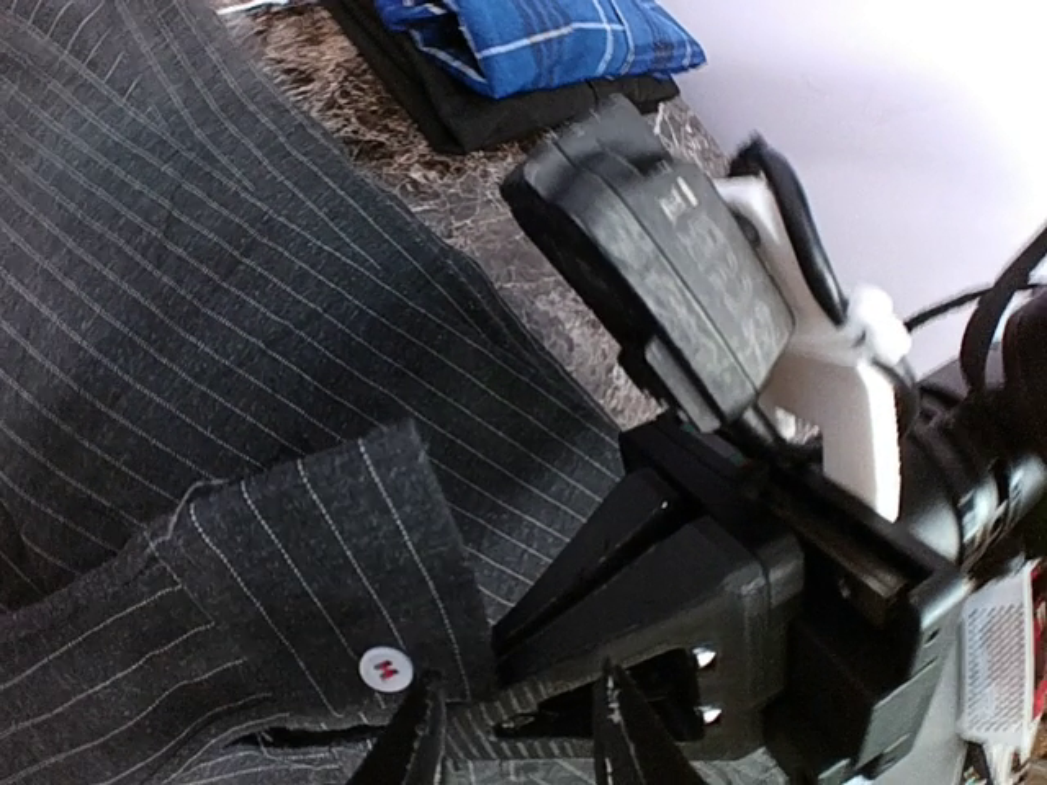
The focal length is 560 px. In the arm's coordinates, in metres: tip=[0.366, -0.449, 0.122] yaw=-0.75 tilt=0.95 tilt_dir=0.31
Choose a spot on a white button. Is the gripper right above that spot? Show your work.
White button: at (386, 671)
Spot straight below the gripper: (363, 653)
Gap right in the image ≈ -0.015 m (measured parallel to the ground, though from here the point appears right of the landing spot)
Gap up in the image ≈ 0.001 m
Image right, in the arm's axes = (cos(yaw), sin(yaw)) = (cos(-0.75), sin(-0.75)) = (0.732, -0.682)
Image up, in the arm's axes = (-sin(yaw), cos(yaw)) = (0.682, 0.732)
Move = gap right * image right + gap up * image up = -0.015 * (0.732, -0.682) + 0.001 * (0.682, 0.732) = (-0.010, 0.011) m
Target = tip + move = (0.366, -0.449) + (-0.010, 0.011) = (0.356, -0.438) m
Distance to move = sqrt((-0.010)^2 + 0.011^2) = 0.015 m
Lined up (within 0.02 m)? 0.015 < 0.02, so yes
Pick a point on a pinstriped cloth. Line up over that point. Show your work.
Pinstriped cloth: at (344, 401)
Spot straight below the gripper: (363, 653)
Gap right in the image ≈ -0.010 m
Gap up in the image ≈ 0.083 m
Image right, in the arm's axes = (cos(yaw), sin(yaw)) = (cos(-0.75), sin(-0.75)) = (0.732, -0.682)
Image up, in the arm's axes = (-sin(yaw), cos(yaw)) = (0.682, 0.732)
Move = gap right * image right + gap up * image up = -0.010 * (0.732, -0.682) + 0.083 * (0.682, 0.732) = (0.049, 0.068) m
Target = tip + move = (0.366, -0.449) + (0.049, 0.068) = (0.415, -0.381) m
Distance to move = sqrt(0.049^2 + 0.068^2) = 0.084 m
Lined up already (within 0.02 m)? 0.084 >= 0.02, so no
